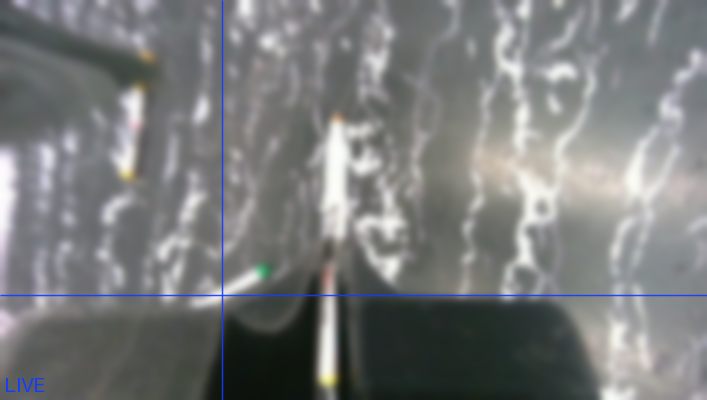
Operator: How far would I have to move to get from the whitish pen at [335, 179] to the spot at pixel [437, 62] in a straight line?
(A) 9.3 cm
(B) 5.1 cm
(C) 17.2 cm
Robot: C
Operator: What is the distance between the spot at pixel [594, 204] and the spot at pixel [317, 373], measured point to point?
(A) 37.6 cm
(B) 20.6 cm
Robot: B
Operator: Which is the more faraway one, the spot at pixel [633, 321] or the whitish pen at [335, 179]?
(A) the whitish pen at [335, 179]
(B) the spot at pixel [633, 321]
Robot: B
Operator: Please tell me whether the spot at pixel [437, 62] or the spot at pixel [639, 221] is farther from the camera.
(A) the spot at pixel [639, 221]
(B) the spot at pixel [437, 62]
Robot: B
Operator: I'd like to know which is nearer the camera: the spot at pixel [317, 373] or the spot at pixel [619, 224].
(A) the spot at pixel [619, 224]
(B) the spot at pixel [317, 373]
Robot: B
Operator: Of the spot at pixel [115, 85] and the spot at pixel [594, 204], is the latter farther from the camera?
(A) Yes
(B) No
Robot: A
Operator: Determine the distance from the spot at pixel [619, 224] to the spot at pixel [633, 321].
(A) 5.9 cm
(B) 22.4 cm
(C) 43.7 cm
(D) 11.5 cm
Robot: A
